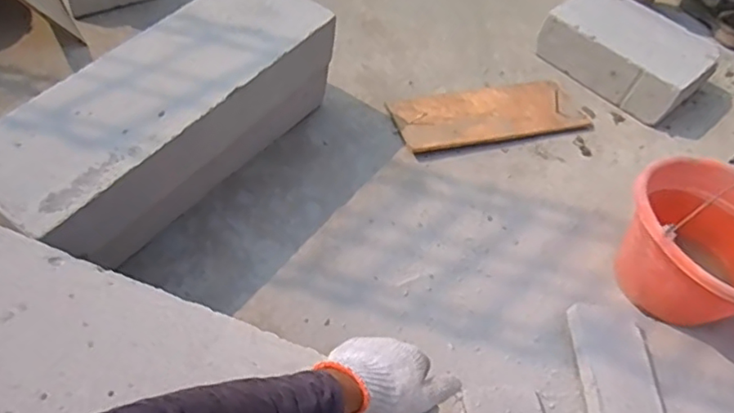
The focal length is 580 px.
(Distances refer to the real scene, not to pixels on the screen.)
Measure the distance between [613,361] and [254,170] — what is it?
609 mm

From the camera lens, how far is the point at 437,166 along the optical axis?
1071 mm

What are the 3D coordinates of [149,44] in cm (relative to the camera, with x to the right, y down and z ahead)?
(-32.7, -24.3, 84.1)

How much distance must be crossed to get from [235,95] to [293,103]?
0.184 metres

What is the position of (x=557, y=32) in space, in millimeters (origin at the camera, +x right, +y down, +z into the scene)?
(384, -357, 1266)

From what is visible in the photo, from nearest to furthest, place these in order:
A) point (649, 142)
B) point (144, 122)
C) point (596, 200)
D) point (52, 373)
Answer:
point (52, 373)
point (144, 122)
point (596, 200)
point (649, 142)

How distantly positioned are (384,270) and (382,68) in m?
0.491

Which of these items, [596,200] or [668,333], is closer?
[668,333]

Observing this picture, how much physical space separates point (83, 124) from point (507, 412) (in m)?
0.684

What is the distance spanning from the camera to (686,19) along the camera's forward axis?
1492 mm

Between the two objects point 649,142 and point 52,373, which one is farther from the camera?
point 649,142

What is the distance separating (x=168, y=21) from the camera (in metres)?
0.892

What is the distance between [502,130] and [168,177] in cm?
64.0

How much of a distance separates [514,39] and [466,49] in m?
0.116

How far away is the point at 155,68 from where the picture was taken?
2.683ft

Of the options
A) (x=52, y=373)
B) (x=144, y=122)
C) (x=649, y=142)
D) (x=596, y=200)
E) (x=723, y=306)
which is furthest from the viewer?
(x=649, y=142)

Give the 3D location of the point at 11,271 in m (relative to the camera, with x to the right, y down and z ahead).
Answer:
(-0.393, 0.071, 0.594)

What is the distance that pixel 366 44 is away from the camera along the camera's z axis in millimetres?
1259

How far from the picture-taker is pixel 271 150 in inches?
39.69

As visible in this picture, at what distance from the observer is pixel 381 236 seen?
3.124ft

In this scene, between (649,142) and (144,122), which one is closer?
(144,122)

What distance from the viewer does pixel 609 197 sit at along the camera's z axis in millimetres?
1084

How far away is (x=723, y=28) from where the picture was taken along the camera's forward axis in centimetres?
141.5
